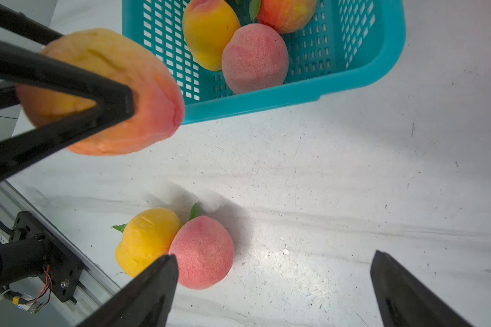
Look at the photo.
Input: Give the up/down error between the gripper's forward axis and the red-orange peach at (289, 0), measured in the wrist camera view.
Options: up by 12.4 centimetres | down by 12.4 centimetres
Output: up by 12.4 centimetres
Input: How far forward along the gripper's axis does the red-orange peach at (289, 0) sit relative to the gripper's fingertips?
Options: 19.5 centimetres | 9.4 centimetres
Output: 19.5 centimetres
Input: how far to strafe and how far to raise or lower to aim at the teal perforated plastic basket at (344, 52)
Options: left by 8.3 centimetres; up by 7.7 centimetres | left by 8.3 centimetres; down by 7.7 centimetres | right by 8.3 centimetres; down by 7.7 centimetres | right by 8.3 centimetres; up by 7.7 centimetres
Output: right by 8.3 centimetres; up by 7.7 centimetres
